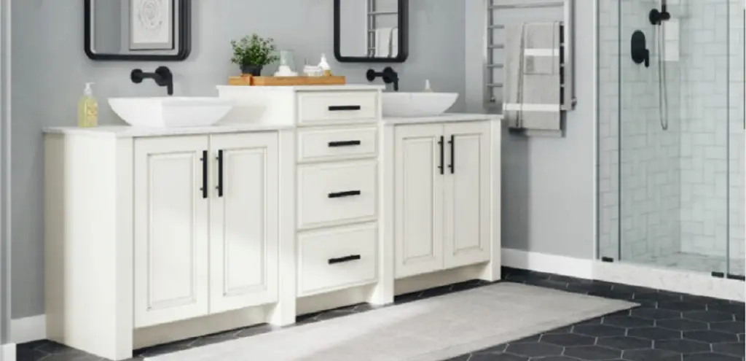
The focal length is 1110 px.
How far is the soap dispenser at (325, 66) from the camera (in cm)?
516.8
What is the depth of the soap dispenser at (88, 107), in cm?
443.4
